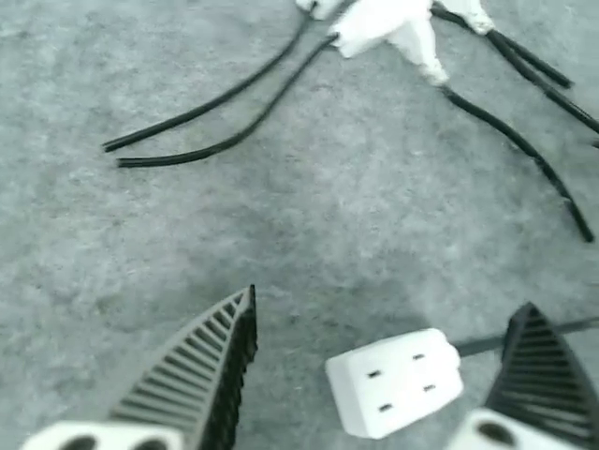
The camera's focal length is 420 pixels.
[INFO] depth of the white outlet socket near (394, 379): 158 mm
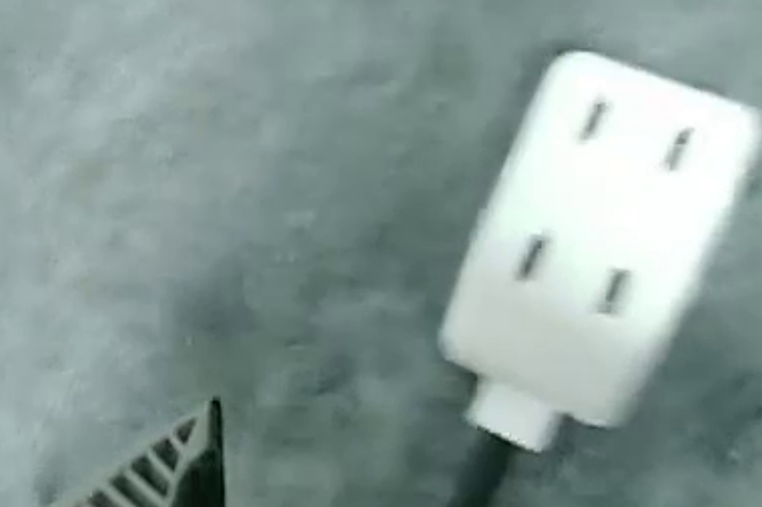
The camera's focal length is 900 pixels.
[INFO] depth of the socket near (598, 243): 129 mm
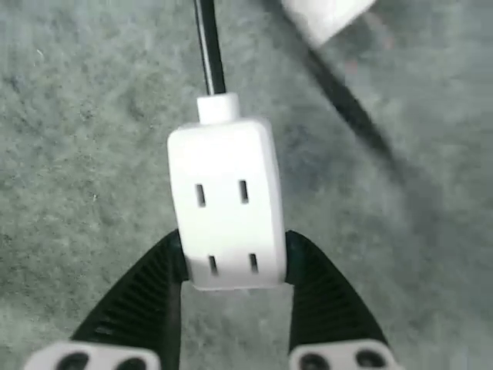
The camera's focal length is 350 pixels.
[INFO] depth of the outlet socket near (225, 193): 105 mm
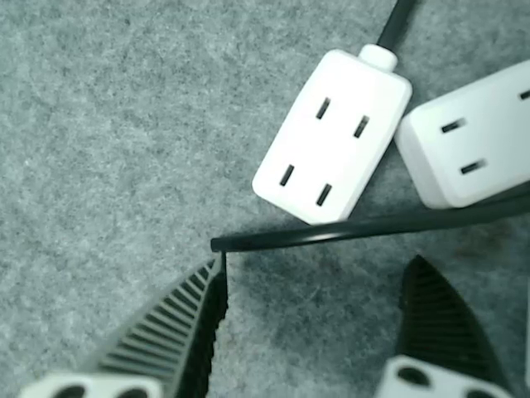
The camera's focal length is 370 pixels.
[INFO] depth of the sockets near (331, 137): 106 mm
